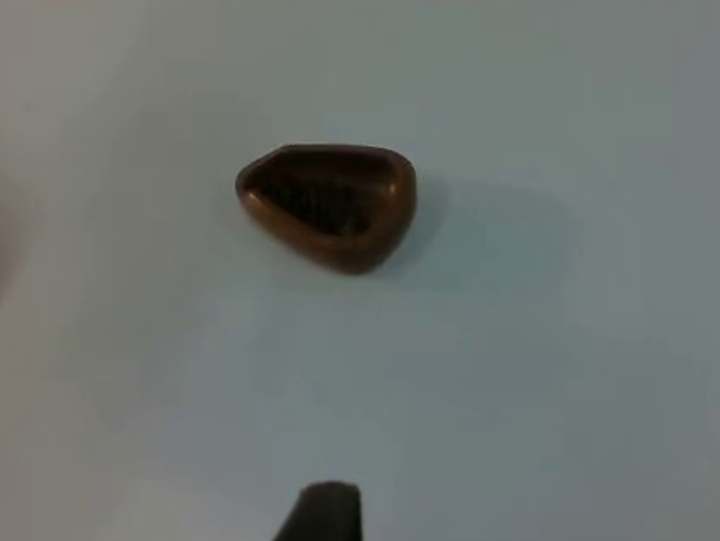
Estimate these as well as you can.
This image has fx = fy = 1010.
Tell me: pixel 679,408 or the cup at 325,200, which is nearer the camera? Pixel 679,408
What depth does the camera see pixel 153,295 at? 51.2 cm
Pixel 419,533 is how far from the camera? 41.6 cm
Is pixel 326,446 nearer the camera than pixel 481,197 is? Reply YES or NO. YES
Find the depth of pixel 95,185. 56.7 cm
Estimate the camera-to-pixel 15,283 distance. 52.4 cm
